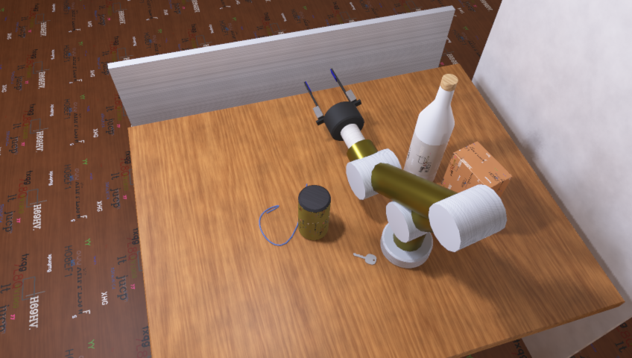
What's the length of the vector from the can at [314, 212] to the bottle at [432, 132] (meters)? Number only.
0.293
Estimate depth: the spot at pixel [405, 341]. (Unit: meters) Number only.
0.935
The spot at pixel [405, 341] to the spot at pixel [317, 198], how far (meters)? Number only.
0.325
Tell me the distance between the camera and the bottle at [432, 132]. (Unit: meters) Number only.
1.000
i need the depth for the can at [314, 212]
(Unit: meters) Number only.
0.962
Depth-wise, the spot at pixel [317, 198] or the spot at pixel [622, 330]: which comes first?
spot at pixel [317, 198]
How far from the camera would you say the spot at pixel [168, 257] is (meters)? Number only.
1.025
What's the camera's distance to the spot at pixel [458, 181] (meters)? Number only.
1.014
